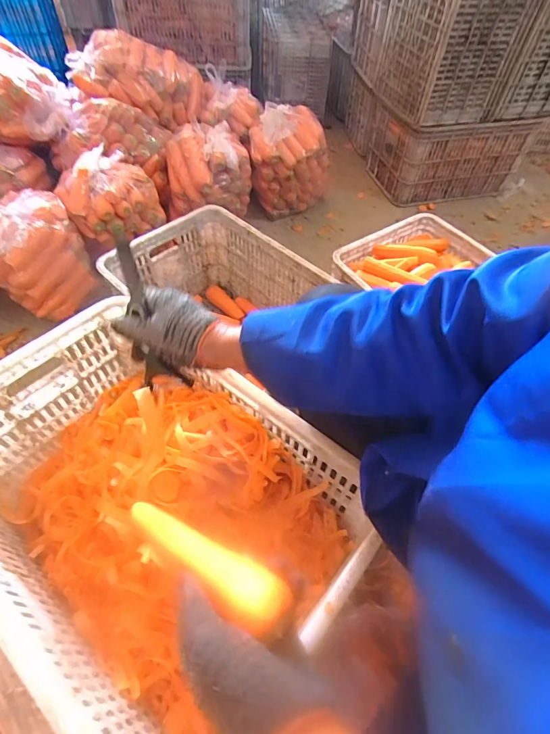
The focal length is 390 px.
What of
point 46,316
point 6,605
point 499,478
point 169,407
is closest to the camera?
point 499,478

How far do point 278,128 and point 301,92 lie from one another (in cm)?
104.1

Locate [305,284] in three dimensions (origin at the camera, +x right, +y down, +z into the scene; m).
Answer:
(0.072, -0.192, 0.905)

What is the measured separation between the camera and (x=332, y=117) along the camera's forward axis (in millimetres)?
1983

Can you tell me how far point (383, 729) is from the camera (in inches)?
12.03

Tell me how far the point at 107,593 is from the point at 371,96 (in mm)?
1897

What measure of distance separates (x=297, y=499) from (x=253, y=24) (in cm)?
203.6

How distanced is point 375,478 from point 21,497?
0.679m

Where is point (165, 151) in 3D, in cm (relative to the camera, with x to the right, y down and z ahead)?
(-34.8, -68.8, 123.1)

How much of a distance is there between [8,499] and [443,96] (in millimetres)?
1624

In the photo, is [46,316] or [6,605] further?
[46,316]

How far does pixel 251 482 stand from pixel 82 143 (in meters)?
1.160

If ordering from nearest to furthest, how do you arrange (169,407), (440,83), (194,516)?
(194,516)
(169,407)
(440,83)

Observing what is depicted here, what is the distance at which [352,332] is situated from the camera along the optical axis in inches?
14.56

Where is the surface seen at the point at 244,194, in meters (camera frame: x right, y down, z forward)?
(-0.101, -0.577, 1.298)

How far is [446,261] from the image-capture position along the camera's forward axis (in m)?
0.939

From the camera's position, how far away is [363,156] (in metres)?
1.856

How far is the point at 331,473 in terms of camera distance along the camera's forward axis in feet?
1.939

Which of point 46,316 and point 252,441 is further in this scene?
point 46,316

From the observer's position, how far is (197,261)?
108.4 cm

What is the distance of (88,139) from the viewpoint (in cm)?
117.2

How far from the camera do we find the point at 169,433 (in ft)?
2.067
